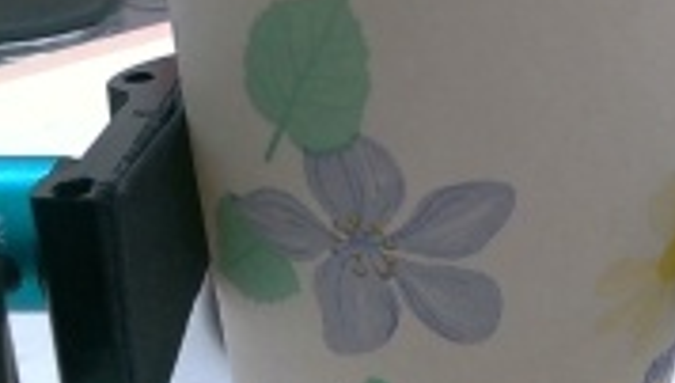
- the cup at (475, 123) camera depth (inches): 2.7
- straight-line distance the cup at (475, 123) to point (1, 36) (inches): 45.3
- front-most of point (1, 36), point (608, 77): point (608, 77)
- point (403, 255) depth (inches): 3.0
